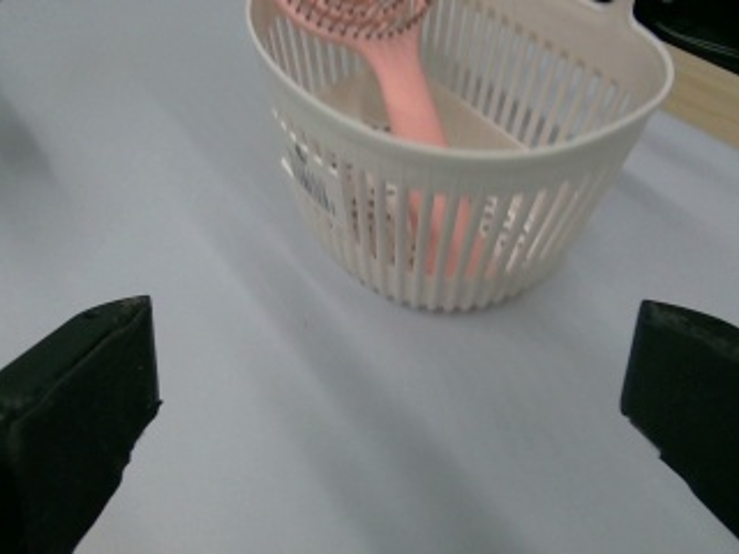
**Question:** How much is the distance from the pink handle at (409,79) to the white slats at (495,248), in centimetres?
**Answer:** roughly 8 centimetres

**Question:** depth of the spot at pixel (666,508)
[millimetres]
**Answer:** Roughly 185 millimetres from the viewpoint.

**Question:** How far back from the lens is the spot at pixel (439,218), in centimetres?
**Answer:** Depth: 17 centimetres.

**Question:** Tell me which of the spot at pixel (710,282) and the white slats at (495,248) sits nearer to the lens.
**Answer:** The white slats at (495,248) is closer to the camera.

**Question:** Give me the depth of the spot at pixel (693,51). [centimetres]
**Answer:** It's about 135 centimetres away.

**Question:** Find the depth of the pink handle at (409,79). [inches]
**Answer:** Somewhere near 8 inches.

